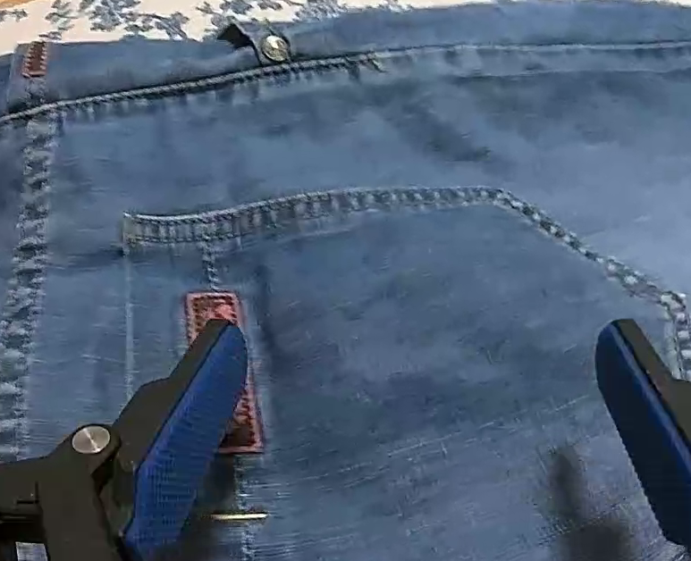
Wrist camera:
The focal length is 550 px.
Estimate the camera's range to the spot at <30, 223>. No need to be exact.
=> 16 centimetres
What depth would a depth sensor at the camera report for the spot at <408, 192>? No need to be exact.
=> 17 centimetres
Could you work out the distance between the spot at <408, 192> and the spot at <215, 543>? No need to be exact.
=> 12 centimetres
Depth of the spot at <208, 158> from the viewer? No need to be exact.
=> 18 centimetres
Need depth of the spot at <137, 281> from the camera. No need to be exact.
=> 15 centimetres
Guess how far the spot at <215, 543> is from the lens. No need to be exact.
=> 11 centimetres
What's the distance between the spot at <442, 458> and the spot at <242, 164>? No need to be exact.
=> 11 centimetres
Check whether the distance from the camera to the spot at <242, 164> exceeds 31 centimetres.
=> no
